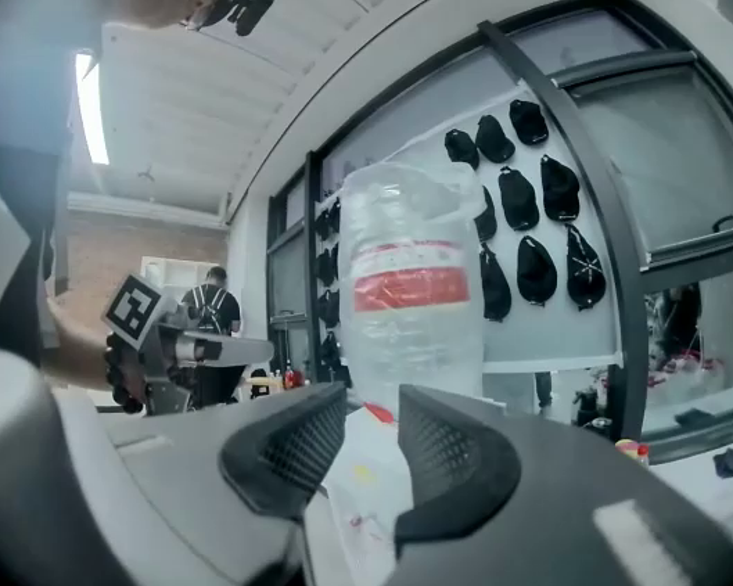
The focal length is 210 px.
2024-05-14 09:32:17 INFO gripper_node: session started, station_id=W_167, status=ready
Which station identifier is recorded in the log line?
W_167

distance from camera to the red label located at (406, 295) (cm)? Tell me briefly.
Looks like 30 centimeters.

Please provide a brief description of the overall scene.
The view shows an indoor room in which two dark gripper jaws face a large object wrapped in clear plastic with a red band. Rows of caps hang on a white panel behind it, beside dark-framed windows. To the left, a second gripper device bearing a patterned square is visible, and a person wearing a harness stands in the background.

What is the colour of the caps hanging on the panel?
Black

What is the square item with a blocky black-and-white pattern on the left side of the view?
A fiducial marker

